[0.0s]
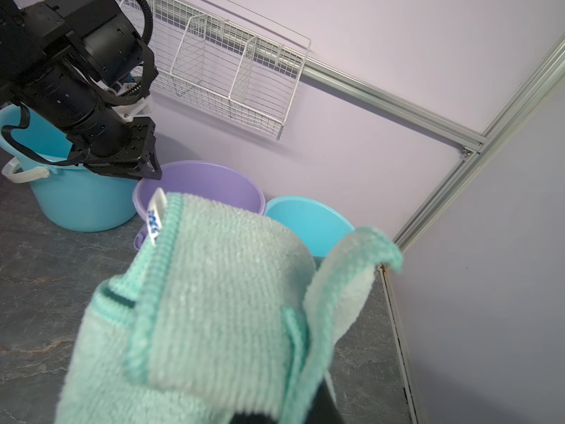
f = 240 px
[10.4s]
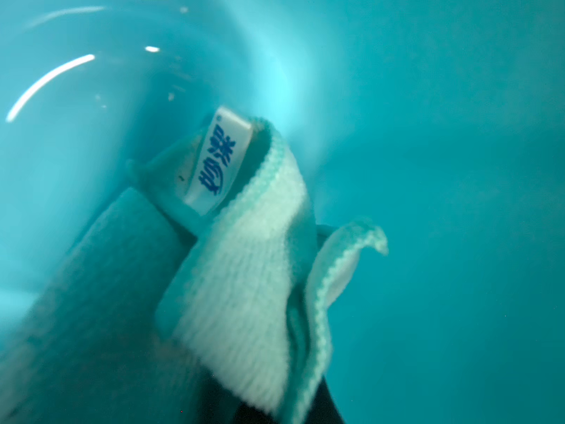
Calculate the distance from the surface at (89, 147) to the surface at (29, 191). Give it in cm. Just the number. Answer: 2.4
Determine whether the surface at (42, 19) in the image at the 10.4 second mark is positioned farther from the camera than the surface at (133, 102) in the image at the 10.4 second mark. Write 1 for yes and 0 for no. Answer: 0
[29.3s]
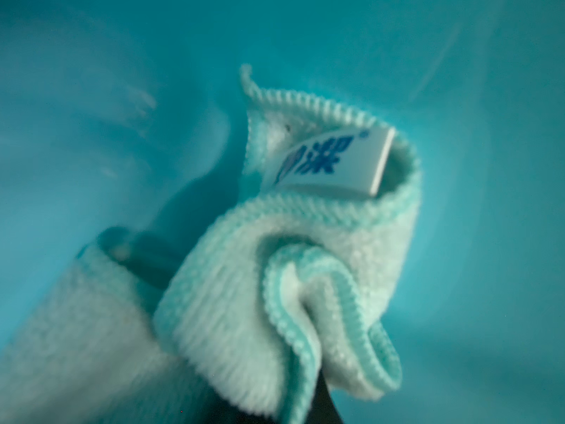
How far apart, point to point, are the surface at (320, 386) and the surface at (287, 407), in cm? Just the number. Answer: 1.1
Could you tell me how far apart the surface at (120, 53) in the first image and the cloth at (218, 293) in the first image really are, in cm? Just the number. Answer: 28.4
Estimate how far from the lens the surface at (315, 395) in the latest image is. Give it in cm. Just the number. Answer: 6.4
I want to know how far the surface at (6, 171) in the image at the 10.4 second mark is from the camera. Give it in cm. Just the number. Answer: 7.8
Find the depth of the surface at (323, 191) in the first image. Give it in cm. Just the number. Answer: 71.0
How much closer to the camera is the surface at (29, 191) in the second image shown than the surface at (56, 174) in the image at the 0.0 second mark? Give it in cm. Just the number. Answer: 28.1
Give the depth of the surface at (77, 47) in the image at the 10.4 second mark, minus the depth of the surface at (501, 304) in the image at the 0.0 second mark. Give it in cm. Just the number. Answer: -37.7
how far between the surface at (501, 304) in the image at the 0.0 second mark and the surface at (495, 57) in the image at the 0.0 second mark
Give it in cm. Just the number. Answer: 46.4
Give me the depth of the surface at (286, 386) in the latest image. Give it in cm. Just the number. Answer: 6.8
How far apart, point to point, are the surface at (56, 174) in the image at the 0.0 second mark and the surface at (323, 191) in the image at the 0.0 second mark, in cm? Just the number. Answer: 58.7
